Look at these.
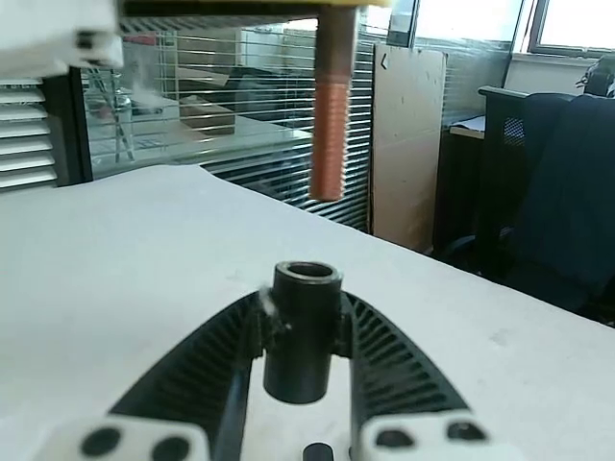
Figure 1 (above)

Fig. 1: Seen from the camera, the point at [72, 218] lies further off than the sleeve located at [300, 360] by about 518 millimetres.
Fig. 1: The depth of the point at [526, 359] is 427 millimetres.
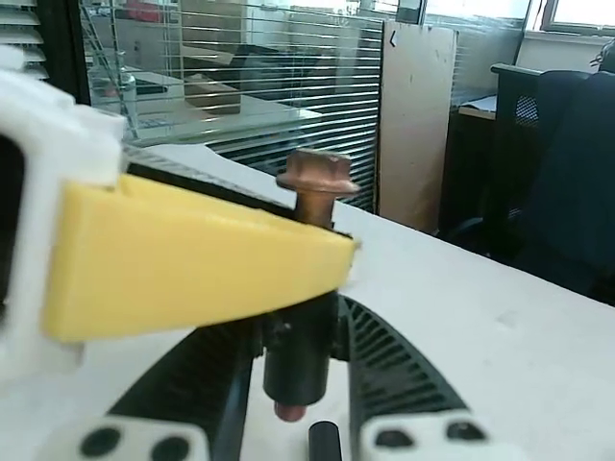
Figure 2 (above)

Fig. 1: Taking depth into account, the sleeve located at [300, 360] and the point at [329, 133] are 64 millimetres apart.
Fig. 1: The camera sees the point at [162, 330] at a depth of 423 millimetres.
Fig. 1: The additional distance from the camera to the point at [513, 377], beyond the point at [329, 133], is 285 millimetres.
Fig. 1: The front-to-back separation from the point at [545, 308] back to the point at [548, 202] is 127 millimetres.
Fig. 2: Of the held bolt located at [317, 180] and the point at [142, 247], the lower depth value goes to the point at [142, 247].
